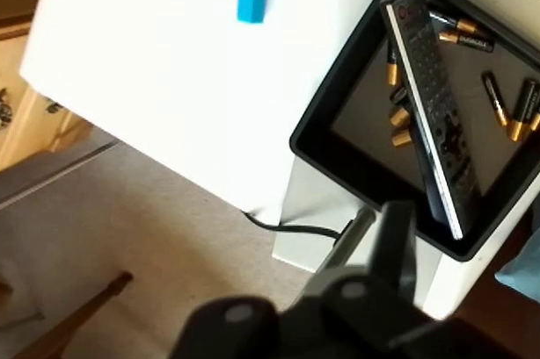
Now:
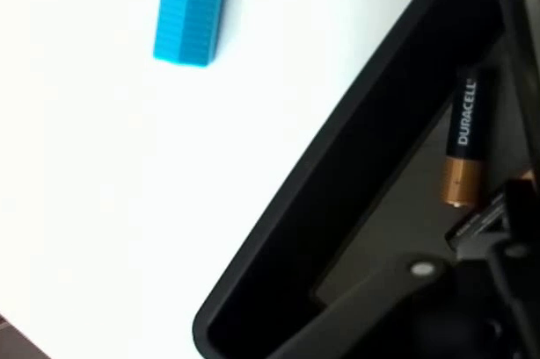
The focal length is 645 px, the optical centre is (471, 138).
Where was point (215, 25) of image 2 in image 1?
[264, 2]
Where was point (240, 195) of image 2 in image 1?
[285, 85]
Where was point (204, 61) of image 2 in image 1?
[261, 20]
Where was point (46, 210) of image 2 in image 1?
[173, 99]
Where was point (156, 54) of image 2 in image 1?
[238, 19]
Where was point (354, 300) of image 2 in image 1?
on the gripper
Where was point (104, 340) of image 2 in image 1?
[215, 163]
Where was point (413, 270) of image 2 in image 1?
on the gripper
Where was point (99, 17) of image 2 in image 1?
out of view
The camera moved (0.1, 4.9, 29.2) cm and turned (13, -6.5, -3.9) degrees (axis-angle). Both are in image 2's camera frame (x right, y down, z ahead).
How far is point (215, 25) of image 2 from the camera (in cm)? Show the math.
Match in image 1: (264, 2)
Lens distortion: small
With the camera's turn undone = (264, 2) rotated by (-13, 6.5, 3.9) degrees = (350, 141)
Shift in x = 350 - 215 = 135 px
Pixels from centre = 350 - 471 = -121 px
Depth = (focal length · move right - pixels from centre · move ahead) / shift = (645 · 0.1 - (-121) · 29.2) / 135 = (64.5 - (-3533.2)) / 135 = 3597.7 / 135 = 26.6 cm
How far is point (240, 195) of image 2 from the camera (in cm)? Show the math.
Match in image 1: (285, 85)
Lens distortion: small
With the camera's turn undone = (285, 85) rotated by (-13, 6.5, 3.9) degrees = (361, 222)
Shift in x = 361 - 240 = 121 px
Pixels from centre = 361 - 471 = -110 px
Depth = (focal length · move right - pixels from centre · move ahead) / shift = (645 · 0.1 - (-110) · 29.2) / 121 = (64.5 - (-3212)) / 121 = 3276.5 / 121 = 27.1 cm
